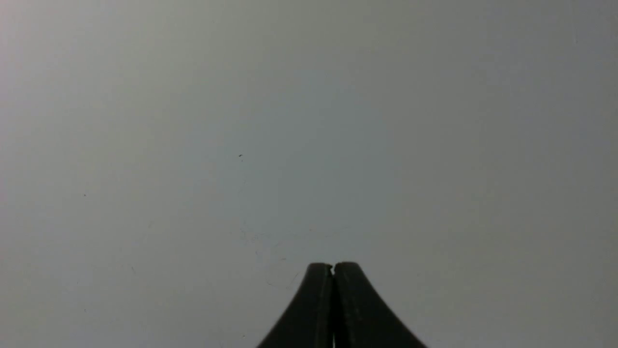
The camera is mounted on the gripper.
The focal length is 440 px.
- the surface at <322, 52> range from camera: 0.393 metres
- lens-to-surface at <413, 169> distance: 0.386 metres
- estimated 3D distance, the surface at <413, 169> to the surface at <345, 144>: 0.064 metres
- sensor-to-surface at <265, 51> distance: 0.398 metres
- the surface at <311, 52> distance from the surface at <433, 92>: 0.114 metres
